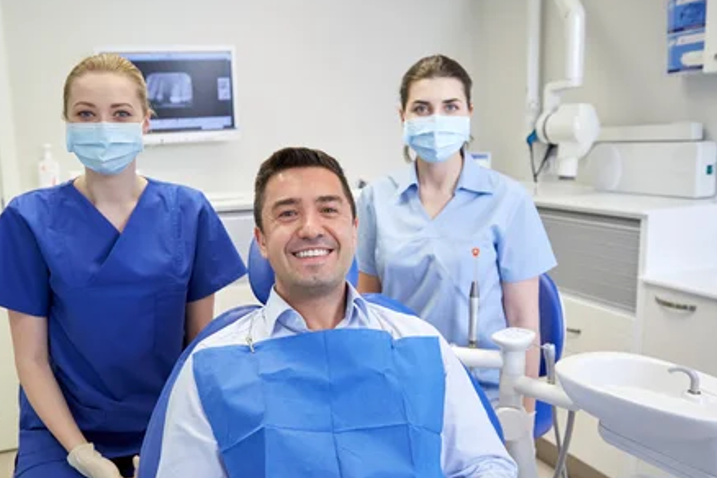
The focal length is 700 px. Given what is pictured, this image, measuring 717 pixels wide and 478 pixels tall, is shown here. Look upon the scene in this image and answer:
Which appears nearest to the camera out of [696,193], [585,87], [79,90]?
[79,90]

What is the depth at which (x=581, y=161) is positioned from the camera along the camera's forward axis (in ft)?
9.88

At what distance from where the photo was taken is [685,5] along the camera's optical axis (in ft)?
7.98

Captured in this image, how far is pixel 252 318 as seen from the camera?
127cm

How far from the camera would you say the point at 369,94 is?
343 centimetres

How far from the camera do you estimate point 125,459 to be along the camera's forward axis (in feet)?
4.95

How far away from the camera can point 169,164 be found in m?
3.07

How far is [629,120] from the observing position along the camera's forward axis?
2.78 meters

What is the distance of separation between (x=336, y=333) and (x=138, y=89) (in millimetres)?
717

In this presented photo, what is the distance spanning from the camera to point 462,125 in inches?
66.4

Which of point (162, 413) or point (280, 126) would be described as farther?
point (280, 126)

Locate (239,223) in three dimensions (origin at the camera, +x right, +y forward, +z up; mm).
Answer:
(-463, 2724, 60)

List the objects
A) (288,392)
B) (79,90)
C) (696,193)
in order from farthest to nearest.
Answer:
(696,193), (79,90), (288,392)

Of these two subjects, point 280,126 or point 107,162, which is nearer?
point 107,162

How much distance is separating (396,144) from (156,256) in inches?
86.0

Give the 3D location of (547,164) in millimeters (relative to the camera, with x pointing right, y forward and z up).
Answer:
(861, 3247, 339)

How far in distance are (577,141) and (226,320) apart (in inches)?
73.5

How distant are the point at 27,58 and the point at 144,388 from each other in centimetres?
190

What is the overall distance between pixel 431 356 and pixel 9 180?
7.39 ft

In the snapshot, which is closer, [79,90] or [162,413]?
[162,413]

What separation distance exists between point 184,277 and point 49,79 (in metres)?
1.78

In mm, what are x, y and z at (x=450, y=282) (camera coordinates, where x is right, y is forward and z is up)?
(211, 1618, -100)

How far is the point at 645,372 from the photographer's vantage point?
4.09ft
